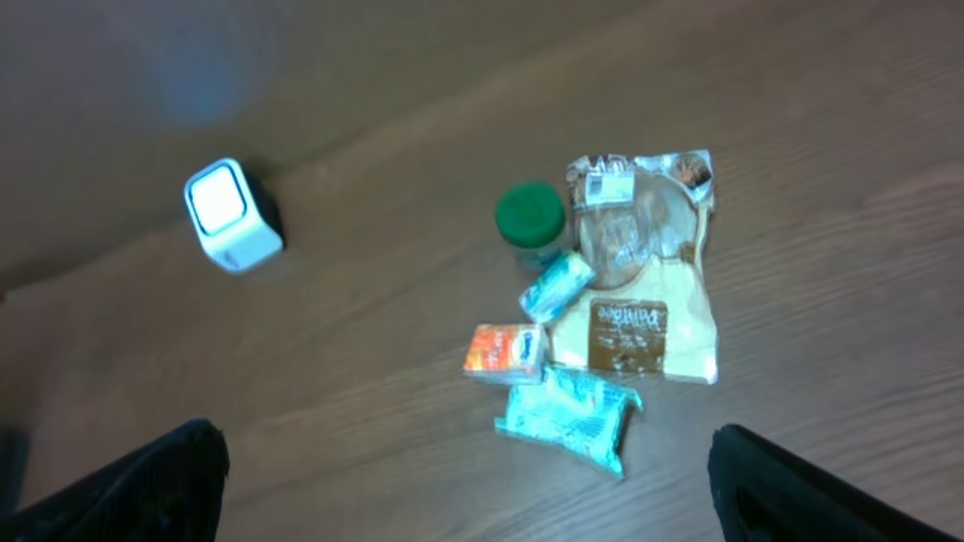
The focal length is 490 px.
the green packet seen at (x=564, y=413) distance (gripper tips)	36.0 cm
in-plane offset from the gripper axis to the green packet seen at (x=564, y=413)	right by 7.5 cm and down by 22.6 cm
